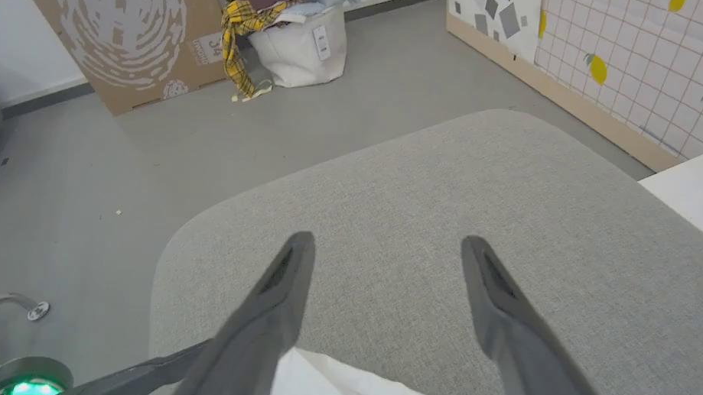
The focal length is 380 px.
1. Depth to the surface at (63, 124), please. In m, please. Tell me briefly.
1.68 m or so.
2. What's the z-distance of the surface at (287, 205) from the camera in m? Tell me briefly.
0.42 m or so.
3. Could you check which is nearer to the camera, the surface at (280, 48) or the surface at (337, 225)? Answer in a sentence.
The surface at (337, 225) is in front.
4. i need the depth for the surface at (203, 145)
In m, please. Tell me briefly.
Approximately 1.35 m.
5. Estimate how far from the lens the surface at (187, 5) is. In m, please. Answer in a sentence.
It's 1.43 m away.
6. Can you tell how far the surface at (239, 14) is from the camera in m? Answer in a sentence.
I'd say 1.33 m.
